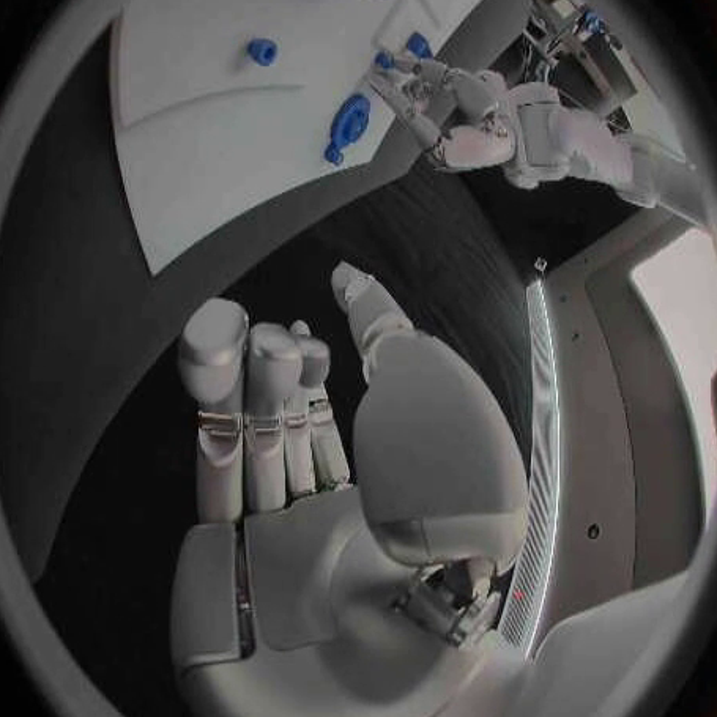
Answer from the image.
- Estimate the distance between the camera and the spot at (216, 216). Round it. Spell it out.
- Six inches
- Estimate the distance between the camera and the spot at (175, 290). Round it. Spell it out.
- Seven inches
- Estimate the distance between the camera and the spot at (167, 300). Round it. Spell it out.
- Seven inches
